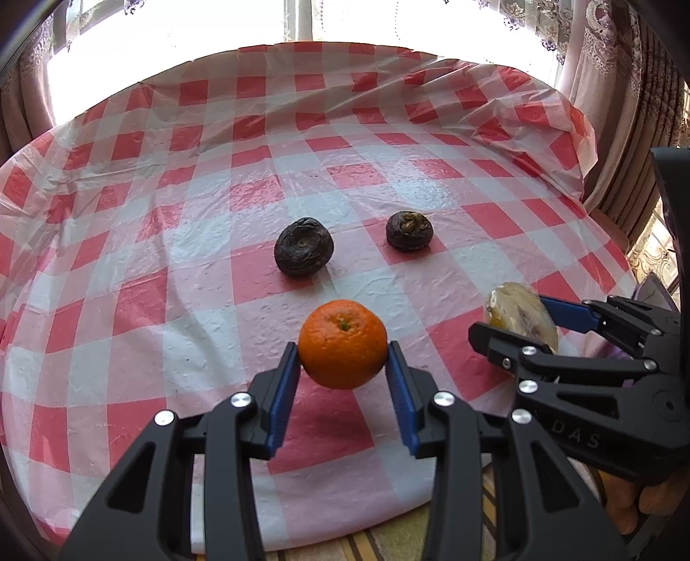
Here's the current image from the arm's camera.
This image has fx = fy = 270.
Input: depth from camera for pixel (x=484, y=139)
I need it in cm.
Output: 39 centimetres
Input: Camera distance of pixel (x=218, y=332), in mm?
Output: 153 millimetres
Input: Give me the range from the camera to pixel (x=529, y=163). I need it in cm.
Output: 33 centimetres
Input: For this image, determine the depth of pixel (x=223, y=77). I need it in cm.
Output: 34 centimetres
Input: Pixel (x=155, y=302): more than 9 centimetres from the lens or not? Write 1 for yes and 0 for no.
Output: 1
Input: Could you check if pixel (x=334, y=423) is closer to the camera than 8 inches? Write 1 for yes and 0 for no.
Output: 1
